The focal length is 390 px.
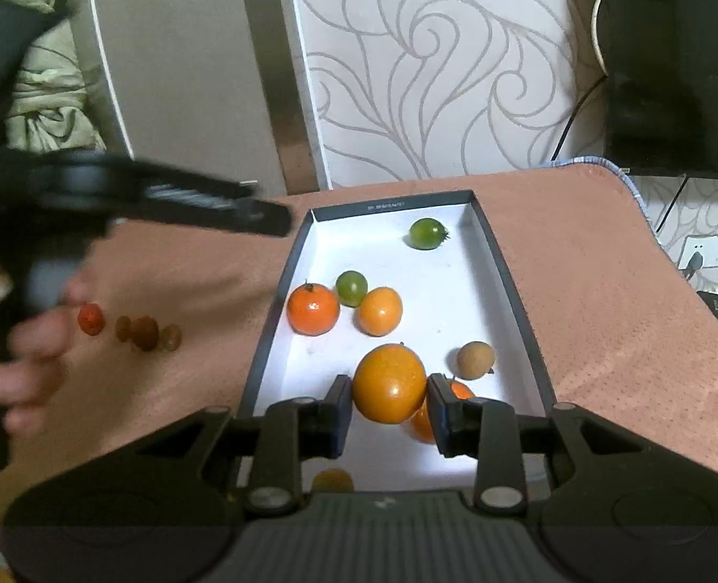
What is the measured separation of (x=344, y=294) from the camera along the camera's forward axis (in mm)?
319

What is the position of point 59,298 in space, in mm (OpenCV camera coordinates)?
(-127, 3, 132)

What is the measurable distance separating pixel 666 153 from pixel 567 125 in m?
0.177

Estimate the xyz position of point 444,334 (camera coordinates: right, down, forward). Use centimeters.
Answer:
(6.2, 3.2, 28.6)

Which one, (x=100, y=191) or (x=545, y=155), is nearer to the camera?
(x=100, y=191)

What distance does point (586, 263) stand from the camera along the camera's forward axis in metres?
0.328

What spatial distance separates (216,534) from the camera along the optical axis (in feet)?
0.152

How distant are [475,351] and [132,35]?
0.669 m

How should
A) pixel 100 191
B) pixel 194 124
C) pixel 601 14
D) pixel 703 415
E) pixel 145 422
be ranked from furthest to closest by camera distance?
pixel 194 124
pixel 601 14
pixel 145 422
pixel 703 415
pixel 100 191

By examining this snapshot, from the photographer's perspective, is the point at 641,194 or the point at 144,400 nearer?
the point at 144,400

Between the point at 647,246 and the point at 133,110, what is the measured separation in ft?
2.515

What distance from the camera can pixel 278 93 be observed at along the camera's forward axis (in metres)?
0.513

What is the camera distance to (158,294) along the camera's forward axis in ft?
1.336

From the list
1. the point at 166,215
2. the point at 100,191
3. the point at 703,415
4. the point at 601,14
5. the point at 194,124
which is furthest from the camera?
the point at 194,124

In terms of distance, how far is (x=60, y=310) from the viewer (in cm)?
13.3

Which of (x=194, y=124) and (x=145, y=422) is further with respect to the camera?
(x=194, y=124)

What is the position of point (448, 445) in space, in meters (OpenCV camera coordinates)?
(0.023, 0.041, 0.097)

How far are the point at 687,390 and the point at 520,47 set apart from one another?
0.527 metres

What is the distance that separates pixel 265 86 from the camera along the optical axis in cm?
50.8

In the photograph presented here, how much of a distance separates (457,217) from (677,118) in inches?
17.14

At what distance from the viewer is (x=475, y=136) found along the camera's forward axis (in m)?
0.583

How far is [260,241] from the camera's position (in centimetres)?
45.9

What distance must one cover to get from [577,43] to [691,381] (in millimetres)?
530
